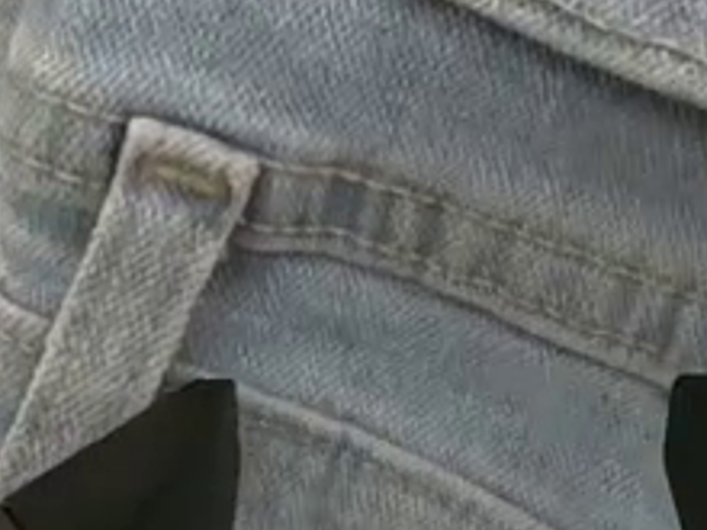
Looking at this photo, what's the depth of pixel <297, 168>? ~11.2 cm
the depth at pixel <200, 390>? ~10.4 cm
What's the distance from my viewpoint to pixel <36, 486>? ~8.1 cm
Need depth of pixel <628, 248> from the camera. ~10.8 cm
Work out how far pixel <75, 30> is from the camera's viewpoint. ~11.2 cm
